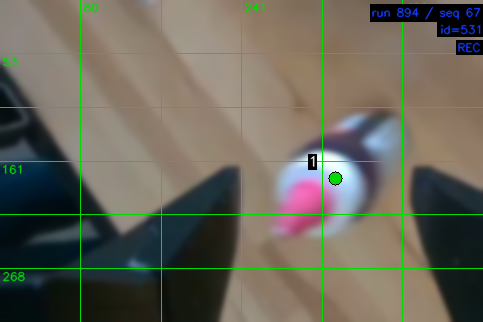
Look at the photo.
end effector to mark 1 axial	2.4 cm
